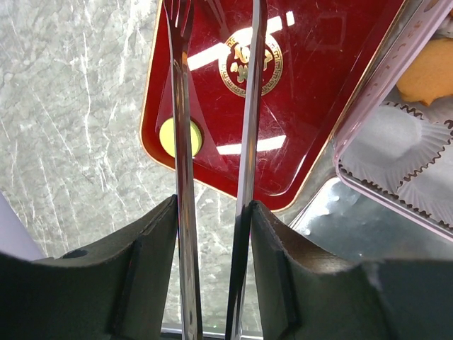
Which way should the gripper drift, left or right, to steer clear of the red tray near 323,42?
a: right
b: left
b
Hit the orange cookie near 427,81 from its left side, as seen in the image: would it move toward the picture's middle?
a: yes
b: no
b
